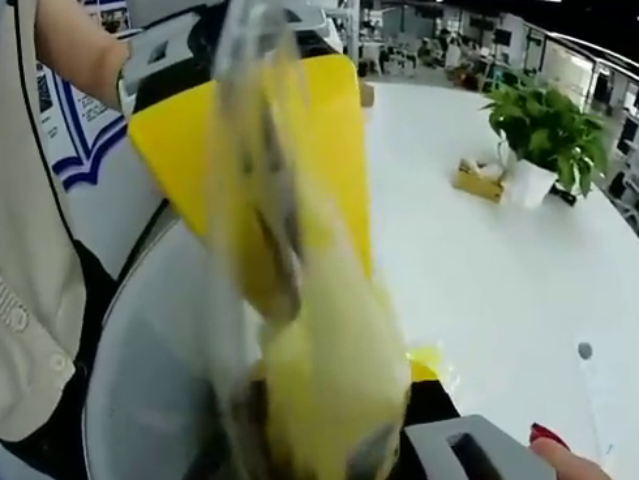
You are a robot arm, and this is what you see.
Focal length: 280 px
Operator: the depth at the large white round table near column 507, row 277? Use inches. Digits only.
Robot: 17.2
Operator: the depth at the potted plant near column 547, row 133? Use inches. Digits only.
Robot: 15.9
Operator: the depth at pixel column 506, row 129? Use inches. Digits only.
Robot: 21.1
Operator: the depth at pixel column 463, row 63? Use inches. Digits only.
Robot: 161.3
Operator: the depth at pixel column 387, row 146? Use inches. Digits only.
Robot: 32.3
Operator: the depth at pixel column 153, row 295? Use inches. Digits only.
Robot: 12.5
